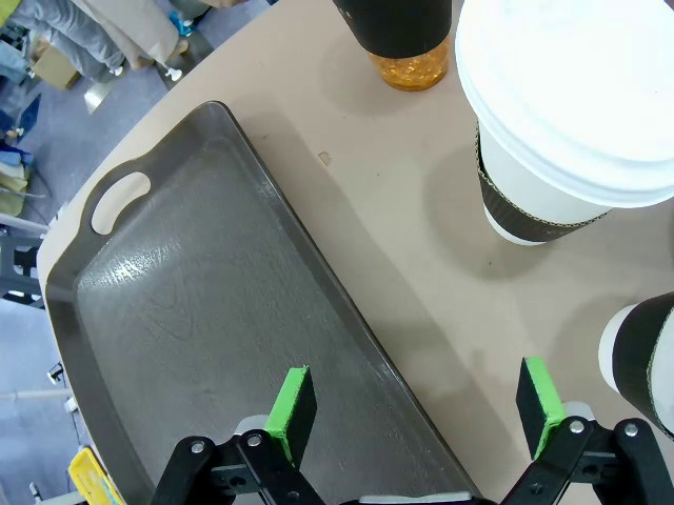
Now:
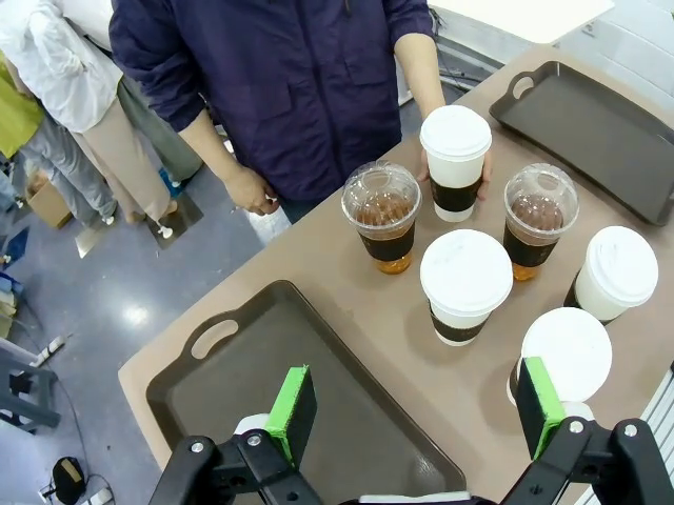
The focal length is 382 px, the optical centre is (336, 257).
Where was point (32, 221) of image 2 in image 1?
[43, 88]
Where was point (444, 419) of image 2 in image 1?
[478, 388]
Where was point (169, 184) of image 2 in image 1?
[177, 23]
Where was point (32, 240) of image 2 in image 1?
[43, 107]
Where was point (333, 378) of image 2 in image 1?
[282, 279]
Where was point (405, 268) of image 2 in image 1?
[437, 80]
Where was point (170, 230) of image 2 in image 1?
[179, 72]
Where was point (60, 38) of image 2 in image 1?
out of view
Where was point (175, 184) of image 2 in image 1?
[186, 23]
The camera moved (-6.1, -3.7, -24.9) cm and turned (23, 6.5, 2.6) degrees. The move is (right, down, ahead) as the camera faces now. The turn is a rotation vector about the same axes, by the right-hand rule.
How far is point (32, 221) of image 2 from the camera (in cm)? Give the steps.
In image 1: (43, 88)
Lens distortion: too large to triangulate
Depth: about 248.0 cm
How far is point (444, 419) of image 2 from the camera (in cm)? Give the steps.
In image 1: (478, 388)
Lens distortion: too large to triangulate
Depth: about 43.2 cm
